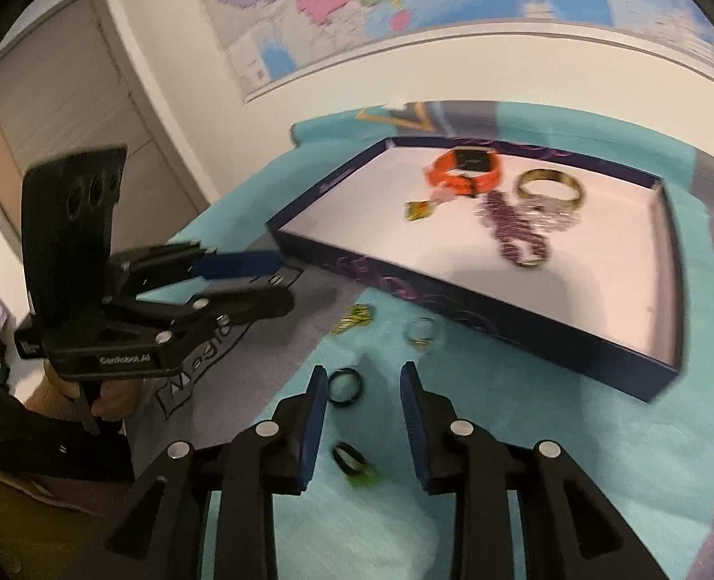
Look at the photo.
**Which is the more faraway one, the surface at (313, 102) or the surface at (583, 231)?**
The surface at (313, 102).

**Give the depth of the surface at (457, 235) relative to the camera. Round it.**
20 cm.

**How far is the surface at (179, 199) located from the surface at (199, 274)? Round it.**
132 cm.

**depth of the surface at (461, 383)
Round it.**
13 cm.

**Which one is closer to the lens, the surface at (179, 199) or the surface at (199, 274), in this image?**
The surface at (199, 274).

